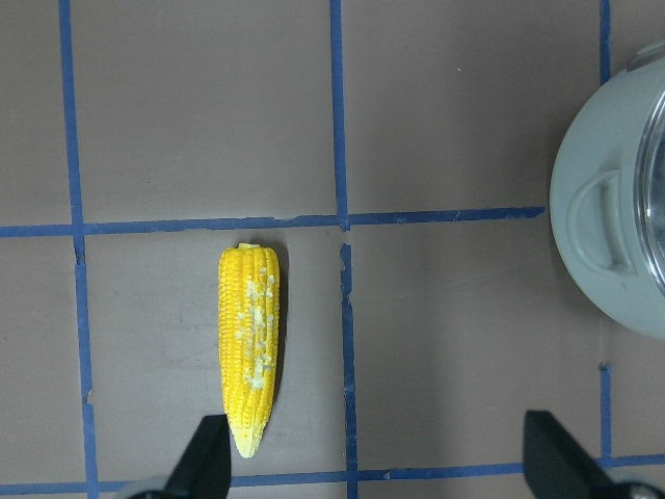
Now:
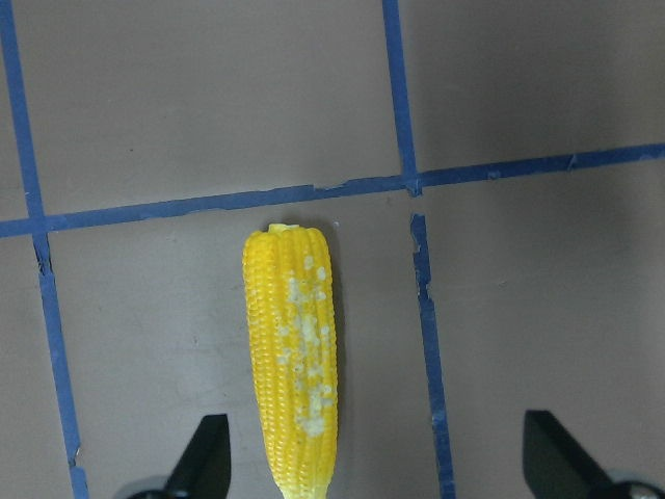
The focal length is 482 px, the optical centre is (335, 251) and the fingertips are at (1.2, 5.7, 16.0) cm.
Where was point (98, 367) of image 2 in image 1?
[110, 333]
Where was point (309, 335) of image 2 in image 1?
[258, 320]
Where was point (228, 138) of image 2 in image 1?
[217, 180]
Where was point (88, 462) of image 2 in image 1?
[96, 400]
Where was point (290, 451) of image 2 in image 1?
[238, 398]
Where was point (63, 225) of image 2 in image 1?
[96, 231]
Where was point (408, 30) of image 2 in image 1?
[348, 116]
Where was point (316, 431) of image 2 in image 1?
[257, 386]
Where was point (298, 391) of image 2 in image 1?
[247, 357]
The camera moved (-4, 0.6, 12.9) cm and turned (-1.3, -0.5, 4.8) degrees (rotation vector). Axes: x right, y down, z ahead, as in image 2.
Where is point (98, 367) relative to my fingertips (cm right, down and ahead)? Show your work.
In image 1: (110, 333)
Lens distortion: small
Corrected for the turn = (110, 333) rotated by (1.3, 0.5, -4.8) degrees = (123, 340)
Disparity in y = 340 - 367 = -27 px
Pixels from centre = 340 - 251 = 89 px
Depth = (focal length * move down - pixels from centre * move ahead) / disparity = (482 * 0.6 - 89 * 12.9) / (-27) = (289.2 - 1148.1) / (-27) = -858.9 / (-27) = 31.8 cm
Right of the camera = (x - centre x) * depth / focal length = (98 - 335) * 31.8 / 482 = -15.6 cm
Down from the camera = (y - centre y) * depth / focal length = (367 - 251) * 31.8 / 482 = 7.7 cm
Offset = (right, down, depth) - fingertips = (-15.6, 7.7, 31.8) - (1.2, 5.7, 16.0) = (-16.8, 2.0, 15.8) cm
If I closed now, would that point be between the fingertips? no
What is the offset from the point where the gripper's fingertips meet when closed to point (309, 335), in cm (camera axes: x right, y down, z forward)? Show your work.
In image 1: (258, 320)
Lens distortion: small
Corrected for the turn = (258, 320) rotated by (1.3, 0.5, -4.8) degrees = (268, 315)
Disparity in x = 268 - 309 = -41 px
Pixels from centre = 268 - 335 = -67 px
Depth = (focal length * move right - pixels from centre * move ahead) / disparity = (482 * (-4) - (-67) * 12.9) / (-41) = (-1928 - (-864.3)) / (-41) = -1063.7 / (-41) = 25.9 cm
Right of the camera = (x - centre x) * depth / focal length = (309 - 335) * 25.9 / 482 = -1.4 cm
Down from the camera = (y - centre y) * depth / focal length = (335 - 251) * 25.9 / 482 = 4.5 cm
Offset = (right, down, depth) - fingertips = (-1.4, 4.5, 25.9) - (1.2, 5.7, 16.0) = (-2.6, -1.2, 9.9) cm
If I closed now, would that point be between the fingertips? no
